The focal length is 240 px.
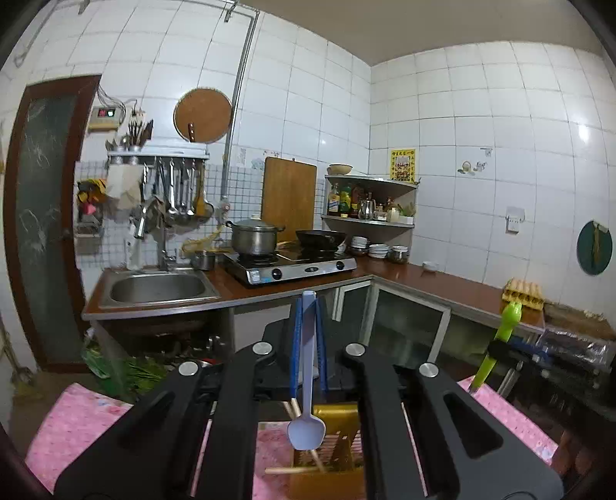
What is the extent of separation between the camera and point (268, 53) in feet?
4.244

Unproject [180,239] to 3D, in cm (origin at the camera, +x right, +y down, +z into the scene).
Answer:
(-72.1, -3.2, 121.5)

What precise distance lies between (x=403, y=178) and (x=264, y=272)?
1.432 m

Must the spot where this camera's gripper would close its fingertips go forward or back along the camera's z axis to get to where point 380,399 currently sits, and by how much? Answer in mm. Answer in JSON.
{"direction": "back", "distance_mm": 75}

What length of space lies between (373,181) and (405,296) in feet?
2.910

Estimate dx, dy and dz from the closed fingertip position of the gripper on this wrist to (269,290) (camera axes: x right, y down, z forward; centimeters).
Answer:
(-16.8, 16.6, 91.1)

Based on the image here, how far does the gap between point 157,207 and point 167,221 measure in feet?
0.381

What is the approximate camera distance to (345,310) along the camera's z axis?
136.4 centimetres

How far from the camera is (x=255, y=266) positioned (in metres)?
1.079

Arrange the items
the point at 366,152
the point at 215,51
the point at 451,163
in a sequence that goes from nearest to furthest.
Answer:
the point at 215,51, the point at 451,163, the point at 366,152

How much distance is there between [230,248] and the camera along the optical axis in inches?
54.43

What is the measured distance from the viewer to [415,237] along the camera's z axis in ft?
5.824

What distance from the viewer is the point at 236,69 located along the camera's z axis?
119.7 centimetres

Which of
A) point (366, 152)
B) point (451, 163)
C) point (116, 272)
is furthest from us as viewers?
point (366, 152)

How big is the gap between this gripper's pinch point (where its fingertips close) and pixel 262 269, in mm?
950

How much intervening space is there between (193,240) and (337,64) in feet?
6.243

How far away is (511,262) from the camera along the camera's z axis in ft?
3.780

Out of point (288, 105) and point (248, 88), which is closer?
point (248, 88)

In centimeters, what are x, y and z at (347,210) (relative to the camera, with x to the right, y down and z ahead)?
(30.3, -26.6, 178.0)

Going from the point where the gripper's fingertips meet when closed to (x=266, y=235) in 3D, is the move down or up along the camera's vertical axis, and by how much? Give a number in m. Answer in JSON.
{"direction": "up", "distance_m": 0.084}

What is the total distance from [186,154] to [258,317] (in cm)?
92.1

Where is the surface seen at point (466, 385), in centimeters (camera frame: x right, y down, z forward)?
(40.9, 36.2, 43.1)

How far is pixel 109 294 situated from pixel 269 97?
4.936 feet

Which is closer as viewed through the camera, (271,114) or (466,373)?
(466,373)

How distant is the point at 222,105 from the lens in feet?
3.921

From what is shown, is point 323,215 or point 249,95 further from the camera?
point 323,215

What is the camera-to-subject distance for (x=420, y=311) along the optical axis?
1187 mm
